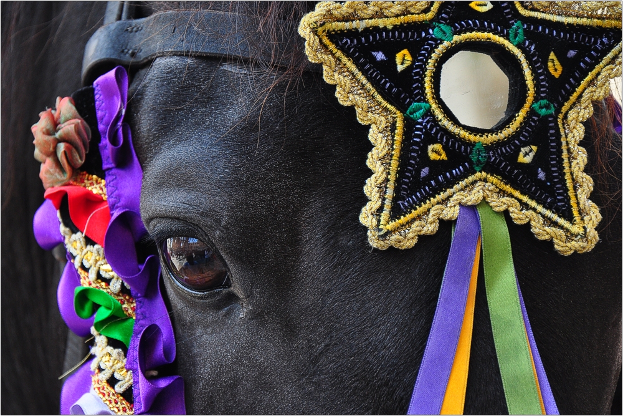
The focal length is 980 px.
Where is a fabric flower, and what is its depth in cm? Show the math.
Position in the image: (60, 142)
Endpoints: (55, 186), (66, 96)
Apparent span = sqrt((66 - 55)**2 + (186 - 96)**2) = 91 px
Actual span ~ 5.0 cm
Depth = focal length * actual span / apparent span = 980 * 5.0 / 91 = 53.8 cm
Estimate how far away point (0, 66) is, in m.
0.607
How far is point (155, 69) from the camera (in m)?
0.505
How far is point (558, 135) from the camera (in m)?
0.467
